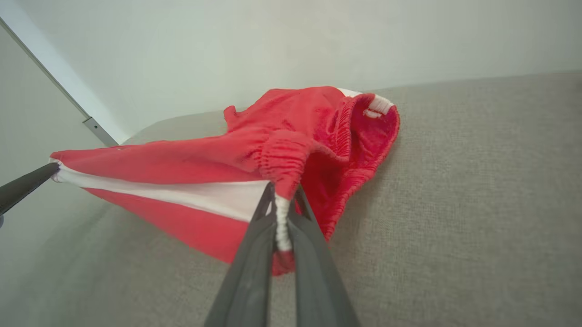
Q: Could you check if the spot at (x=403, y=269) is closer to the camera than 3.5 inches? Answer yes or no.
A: no
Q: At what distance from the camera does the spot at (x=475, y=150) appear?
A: 19.1 centimeters
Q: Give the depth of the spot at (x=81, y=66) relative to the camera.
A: 76.1 centimeters
